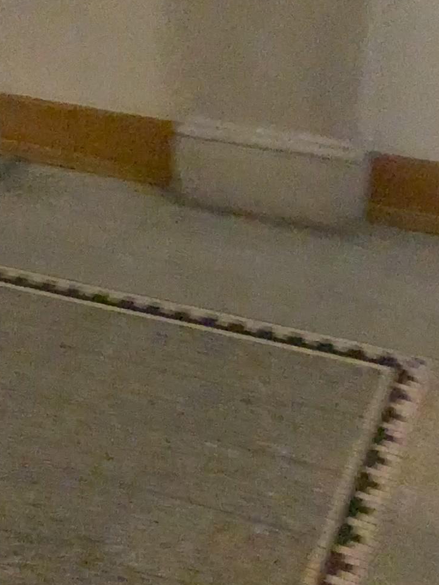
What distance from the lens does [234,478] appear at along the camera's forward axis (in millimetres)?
2054

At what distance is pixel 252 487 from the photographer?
2.03m

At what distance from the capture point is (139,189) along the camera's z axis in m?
3.30

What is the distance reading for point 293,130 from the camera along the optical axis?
2.96 m

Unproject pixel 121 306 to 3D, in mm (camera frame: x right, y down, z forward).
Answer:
(-269, 40, 2648)

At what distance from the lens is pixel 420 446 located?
2139mm

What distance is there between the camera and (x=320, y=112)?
9.52 ft

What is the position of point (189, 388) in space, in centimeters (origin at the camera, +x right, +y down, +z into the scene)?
(-7, 23, 232)

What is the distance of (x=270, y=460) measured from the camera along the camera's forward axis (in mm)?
2106

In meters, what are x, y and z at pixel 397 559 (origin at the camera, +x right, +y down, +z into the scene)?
(0.35, 0.52, 1.86)

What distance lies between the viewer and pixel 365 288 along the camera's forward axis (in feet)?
8.96

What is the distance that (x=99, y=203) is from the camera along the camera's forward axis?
321 cm
